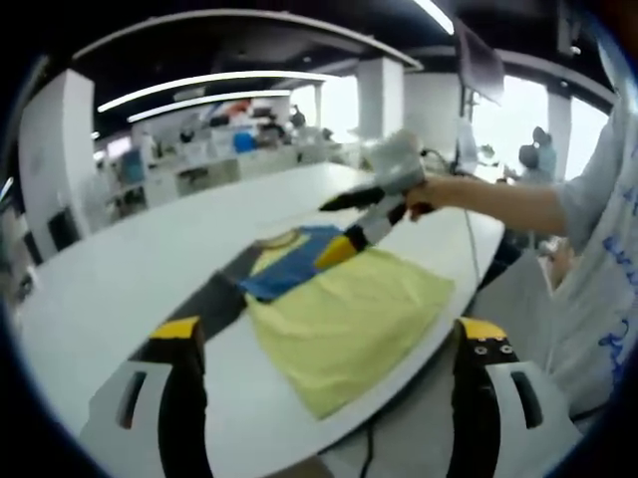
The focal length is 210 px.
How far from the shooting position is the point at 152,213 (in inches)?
30.25

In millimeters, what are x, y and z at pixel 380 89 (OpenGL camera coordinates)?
(1129, 3038, -3625)

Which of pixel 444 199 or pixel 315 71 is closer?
pixel 444 199

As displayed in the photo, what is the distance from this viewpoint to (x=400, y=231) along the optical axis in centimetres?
60.5

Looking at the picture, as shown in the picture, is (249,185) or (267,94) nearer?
(249,185)

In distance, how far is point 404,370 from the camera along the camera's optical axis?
9.84 inches

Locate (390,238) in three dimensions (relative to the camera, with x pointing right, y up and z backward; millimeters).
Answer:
(177, -15, -573)

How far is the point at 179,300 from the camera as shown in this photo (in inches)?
14.12

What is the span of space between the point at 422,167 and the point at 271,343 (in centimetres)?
34.0

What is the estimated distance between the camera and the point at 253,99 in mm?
5482

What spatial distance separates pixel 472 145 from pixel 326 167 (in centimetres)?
89.7

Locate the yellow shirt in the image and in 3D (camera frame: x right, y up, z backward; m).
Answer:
(349, 324), at (0.038, -0.153, -0.333)

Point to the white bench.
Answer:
[120,269]

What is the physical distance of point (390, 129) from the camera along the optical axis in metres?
4.103

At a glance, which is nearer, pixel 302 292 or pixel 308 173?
pixel 302 292

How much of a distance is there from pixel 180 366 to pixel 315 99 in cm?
675.7

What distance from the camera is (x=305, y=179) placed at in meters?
1.084

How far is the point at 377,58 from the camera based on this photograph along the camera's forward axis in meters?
3.280

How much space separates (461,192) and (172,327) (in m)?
0.328
